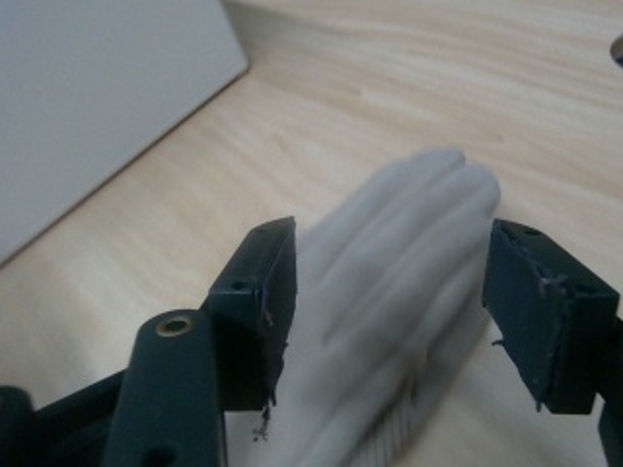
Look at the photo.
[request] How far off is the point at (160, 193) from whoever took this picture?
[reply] 10.6in.
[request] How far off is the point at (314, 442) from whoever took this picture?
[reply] 5.5in.
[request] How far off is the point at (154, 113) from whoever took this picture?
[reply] 11.4in.
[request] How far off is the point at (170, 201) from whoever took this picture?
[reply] 10.4in.
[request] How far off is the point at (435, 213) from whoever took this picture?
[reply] 7.0in.
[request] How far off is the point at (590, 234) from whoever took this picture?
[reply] 6.9in.
